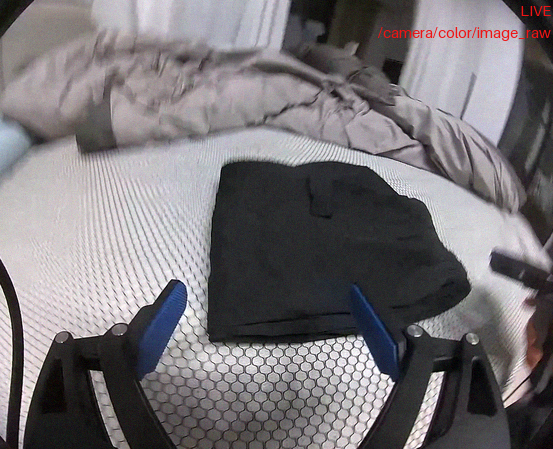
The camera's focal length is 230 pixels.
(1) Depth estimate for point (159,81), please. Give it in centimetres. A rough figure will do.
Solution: Point (159,81) sits about 48 centimetres away.
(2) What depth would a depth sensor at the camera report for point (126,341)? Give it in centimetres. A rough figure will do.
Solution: It's about 6 centimetres away.
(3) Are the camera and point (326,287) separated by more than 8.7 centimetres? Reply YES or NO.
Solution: YES.
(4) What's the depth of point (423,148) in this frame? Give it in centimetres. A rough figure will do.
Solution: Somewhere near 57 centimetres.
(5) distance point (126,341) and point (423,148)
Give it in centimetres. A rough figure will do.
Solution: It's about 78 centimetres.
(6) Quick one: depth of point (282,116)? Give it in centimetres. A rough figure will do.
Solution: Depth: 55 centimetres.
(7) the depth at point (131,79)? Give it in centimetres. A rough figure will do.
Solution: The camera is 43 centimetres from point (131,79).
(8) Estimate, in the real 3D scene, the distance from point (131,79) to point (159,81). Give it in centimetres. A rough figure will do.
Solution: About 9 centimetres.
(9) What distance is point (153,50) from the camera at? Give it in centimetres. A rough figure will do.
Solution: About 46 centimetres.
